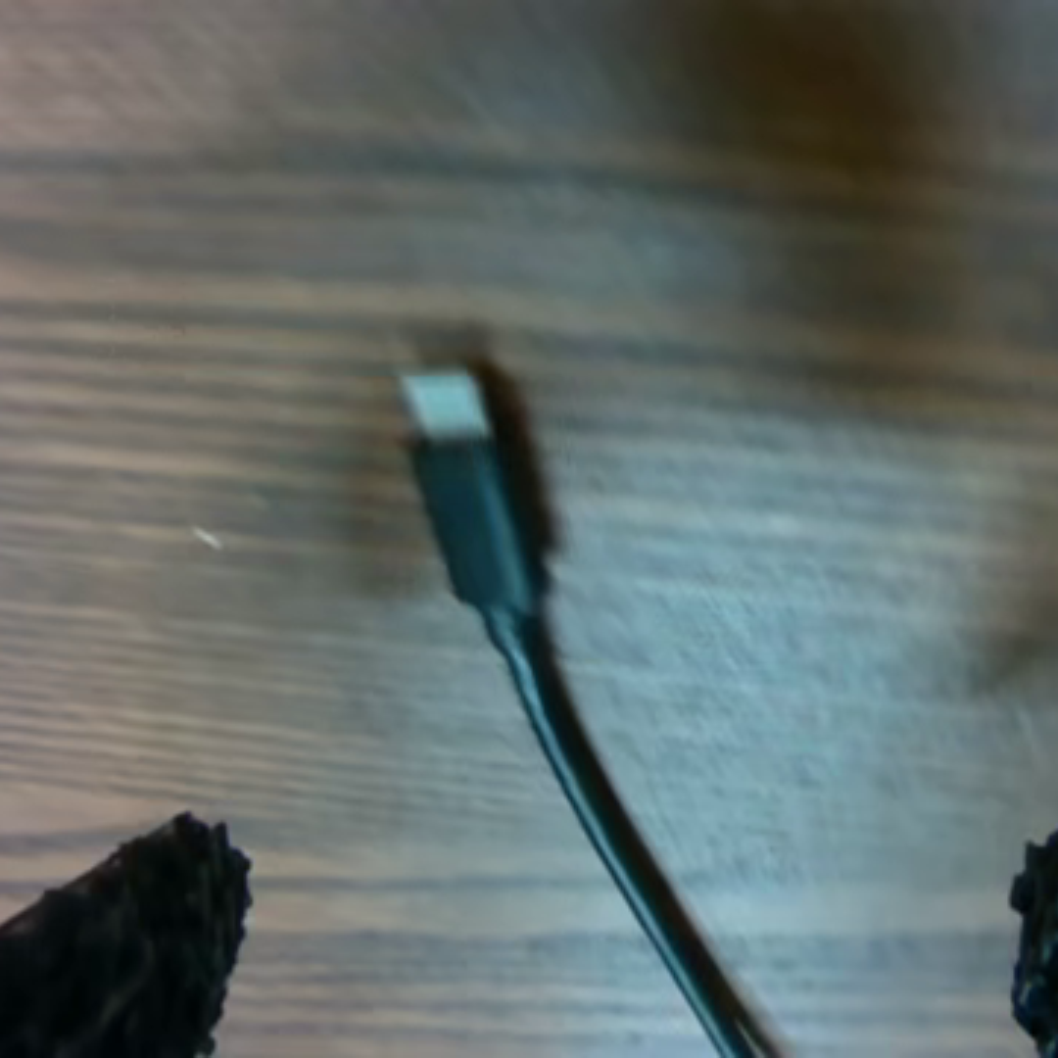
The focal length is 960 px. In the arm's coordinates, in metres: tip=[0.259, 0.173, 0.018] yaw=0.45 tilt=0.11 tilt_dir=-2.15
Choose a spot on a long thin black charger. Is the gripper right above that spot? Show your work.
Long thin black charger: pixel (474, 480)
Where the gripper would land: (667, 705)
Error right in the image ≈ -0.020 m
Error up in the image ≈ 0.032 m
Image right, in the arm's axes = (cos(yaw), sin(yaw)) = (cos(0.45), sin(0.45)) = (0.900, 0.435)
Image up, in the arm's axes = (-sin(yaw), cos(yaw)) = (-0.435, 0.900)
Move = error right * image right + error up * image up = -0.020 * (0.900, 0.435) + 0.032 * (-0.435, 0.900) = (-0.032, 0.020) m
New position = tip + move = (0.259, 0.173) + (-0.032, 0.020) = (0.227, 0.193) m
Length of the move = sqrt((-0.032)^2 + 0.020^2) = 0.038 m
Lined up (within 0.02 m)? 0.038 >= 0.02, so no
